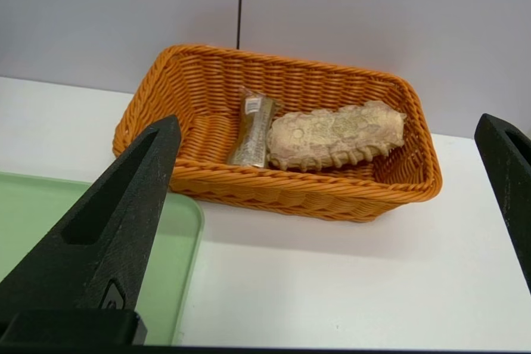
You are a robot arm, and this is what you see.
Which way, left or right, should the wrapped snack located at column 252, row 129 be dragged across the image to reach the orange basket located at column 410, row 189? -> right
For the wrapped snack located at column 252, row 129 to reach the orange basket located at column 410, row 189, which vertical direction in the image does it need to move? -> down
